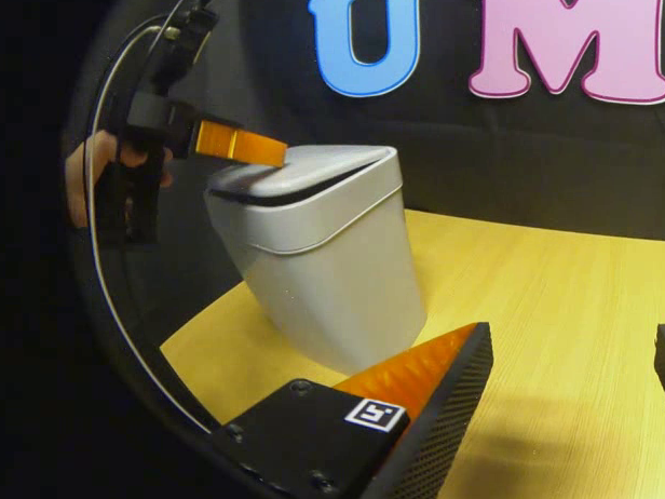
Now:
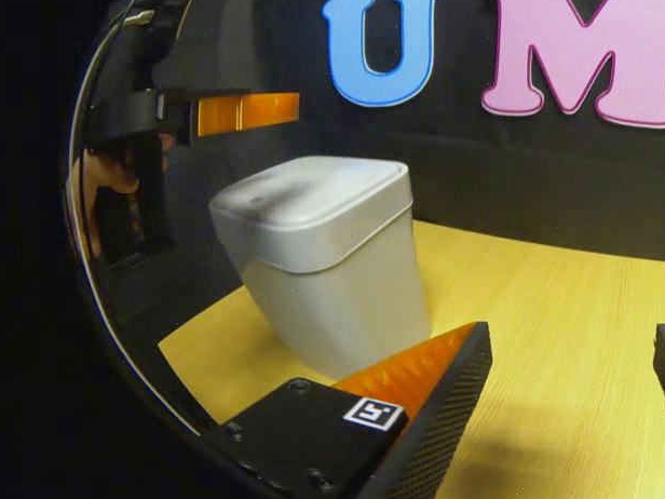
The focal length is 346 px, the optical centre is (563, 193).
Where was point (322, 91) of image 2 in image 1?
[310, 84]
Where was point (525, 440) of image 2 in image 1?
[524, 429]
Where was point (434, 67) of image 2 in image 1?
[421, 55]
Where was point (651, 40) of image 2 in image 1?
[635, 19]
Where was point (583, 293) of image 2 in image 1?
[579, 273]
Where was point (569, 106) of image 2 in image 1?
[556, 86]
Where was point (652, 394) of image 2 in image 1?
[654, 372]
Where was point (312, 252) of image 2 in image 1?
[303, 231]
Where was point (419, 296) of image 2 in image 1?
[413, 279]
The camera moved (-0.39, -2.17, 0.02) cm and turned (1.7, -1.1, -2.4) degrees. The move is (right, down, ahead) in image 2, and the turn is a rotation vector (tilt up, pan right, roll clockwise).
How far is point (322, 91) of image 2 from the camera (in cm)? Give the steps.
In image 1: (310, 84)
Lens distortion: too large to triangulate
Estimated depth: about 59.0 cm
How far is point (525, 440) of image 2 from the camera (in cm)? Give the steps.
In image 1: (524, 429)
Lens distortion: too large to triangulate
Estimated depth: about 31.1 cm
